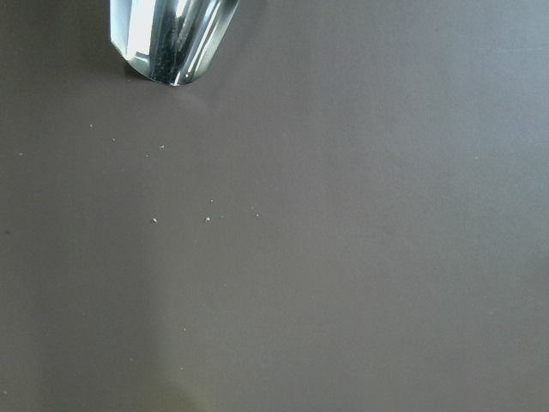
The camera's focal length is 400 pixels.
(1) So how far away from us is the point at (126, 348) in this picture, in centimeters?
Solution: About 30 centimeters
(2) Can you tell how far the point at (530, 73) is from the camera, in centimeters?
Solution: About 32 centimeters
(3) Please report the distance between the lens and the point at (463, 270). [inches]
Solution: About 13 inches
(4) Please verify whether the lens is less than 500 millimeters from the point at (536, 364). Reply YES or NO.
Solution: YES
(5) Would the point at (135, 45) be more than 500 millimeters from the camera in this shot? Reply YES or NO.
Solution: NO
